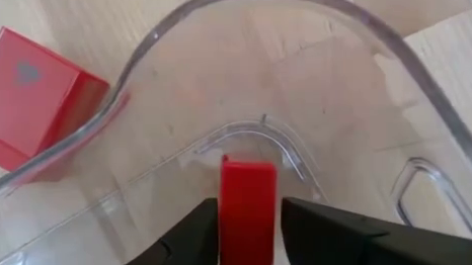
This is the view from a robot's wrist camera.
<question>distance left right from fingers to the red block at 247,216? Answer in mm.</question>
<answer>3 millimetres left</answer>
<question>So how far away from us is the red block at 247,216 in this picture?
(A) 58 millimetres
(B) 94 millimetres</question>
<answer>(B)</answer>
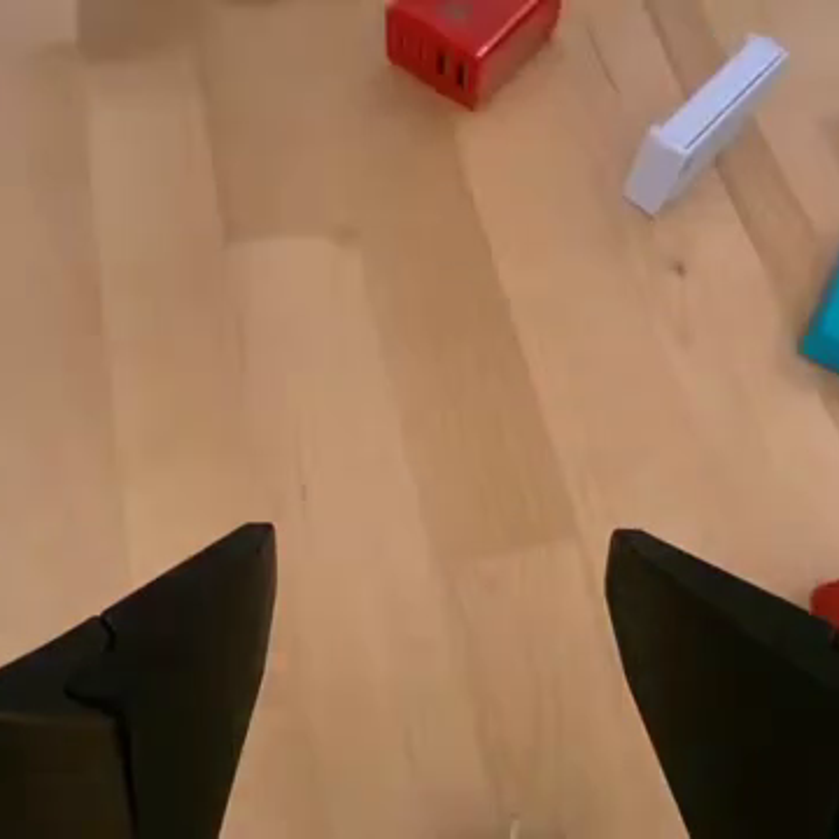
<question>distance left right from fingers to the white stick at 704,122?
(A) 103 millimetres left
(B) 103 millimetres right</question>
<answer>(B)</answer>
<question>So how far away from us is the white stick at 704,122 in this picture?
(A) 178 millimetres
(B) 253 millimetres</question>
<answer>(B)</answer>
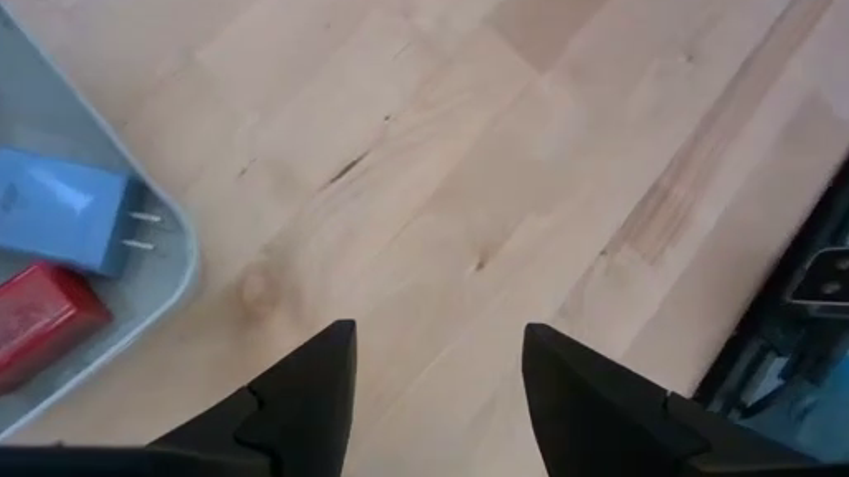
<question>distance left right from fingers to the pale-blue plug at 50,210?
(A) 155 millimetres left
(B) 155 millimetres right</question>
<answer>(A)</answer>
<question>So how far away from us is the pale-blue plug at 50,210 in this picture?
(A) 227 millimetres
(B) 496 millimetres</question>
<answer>(A)</answer>
